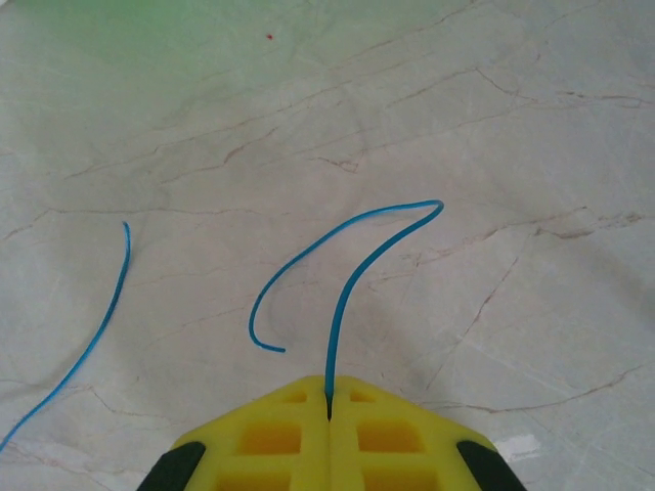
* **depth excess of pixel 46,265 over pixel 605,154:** 37 mm.
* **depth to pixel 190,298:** 175 mm.
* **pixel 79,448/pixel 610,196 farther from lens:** Pixel 79,448.
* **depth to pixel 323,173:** 170 mm.
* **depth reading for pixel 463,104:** 163 mm.
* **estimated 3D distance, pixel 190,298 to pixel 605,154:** 177 mm.
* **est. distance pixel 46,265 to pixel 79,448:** 85 mm.
